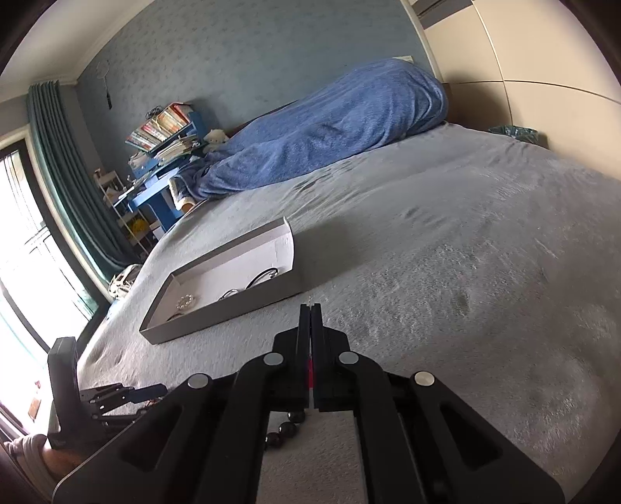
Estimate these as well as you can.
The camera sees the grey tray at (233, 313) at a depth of 310 mm.
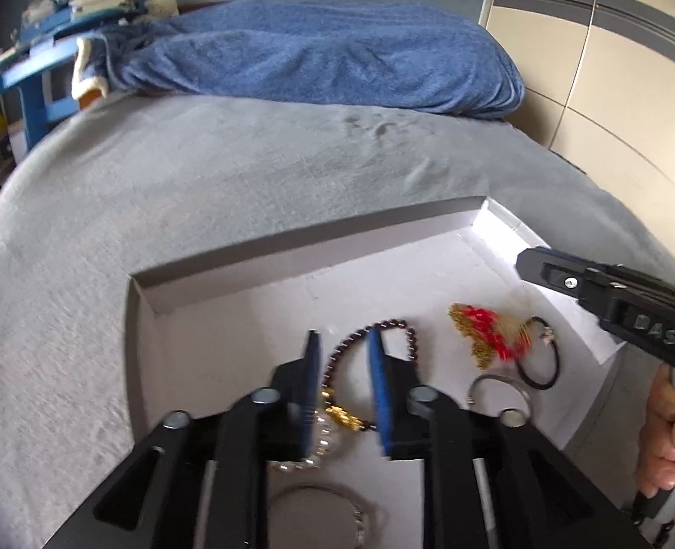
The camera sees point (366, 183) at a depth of 320 mm.
